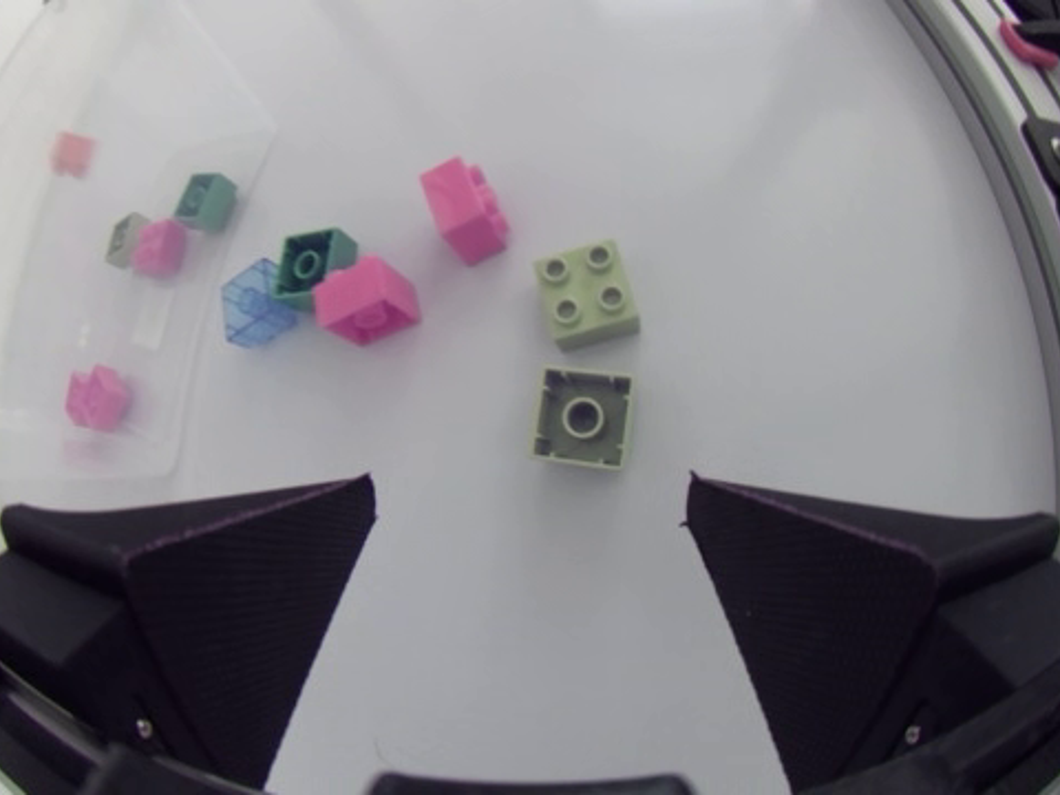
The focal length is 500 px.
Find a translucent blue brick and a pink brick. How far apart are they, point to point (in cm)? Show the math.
Translucent blue brick: at (263, 319), depth ≈ 20.6 cm
Pink brick: at (473, 228), depth ≈ 18.8 cm
Offset across the image ≈ 10.5 cm
Depth offset = 20.6 - 18.8 = 1.8 cm
Total distance = sqrt(offset across the image^2 + depth offset^2) = sqrt(10.5^2 + 1.8^2) = 10.7 cm
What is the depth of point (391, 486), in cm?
19.5
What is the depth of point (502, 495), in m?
0.184
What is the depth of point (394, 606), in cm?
18.3
